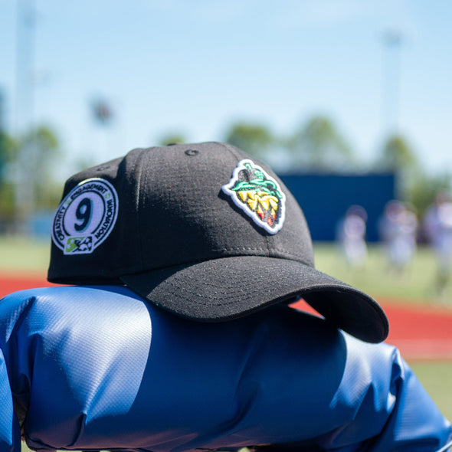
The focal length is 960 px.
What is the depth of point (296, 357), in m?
0.690
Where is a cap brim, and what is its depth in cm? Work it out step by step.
Pixel: (259, 293)
Edge pixels: (123, 276), (383, 311)
Size in the image = sqrt((383 - 123)^2 + (311 - 276)^2) = 262 px
Real size: about 18.6 cm
Depth = focal length * real size / size in the image = 960 * 18.6 / 262 = 68.2 cm
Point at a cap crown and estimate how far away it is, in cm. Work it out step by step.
Pixel: (177, 216)
Edge pixels: (55, 223), (296, 202)
Size in the image = sqrt((296 - 55)^2 + (223 - 202)^2) = 242 px
Real size: about 17.9 cm
Depth = focal length * real size / size in the image = 960 * 17.9 / 242 = 71.0 cm
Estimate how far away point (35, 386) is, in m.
0.629
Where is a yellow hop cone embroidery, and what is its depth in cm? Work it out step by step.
Pixel: (257, 195)
Edge pixels: (237, 167), (280, 227)
Size in the image = sqrt((280 - 237)^2 + (227 - 167)^2) = 74 px
Real size: about 5.6 cm
Depth = focal length * real size / size in the image = 960 * 5.6 / 74 = 72.6 cm
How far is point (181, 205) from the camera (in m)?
0.703
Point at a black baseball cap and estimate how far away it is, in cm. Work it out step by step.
Pixel: (198, 237)
Edge pixels: (62, 198), (384, 312)
Size in the image = sqrt((384 - 62)^2 + (312 - 198)^2) = 342 px
Real size: about 25.3 cm
Depth = focal length * real size / size in the image = 960 * 25.3 / 342 = 71.0 cm
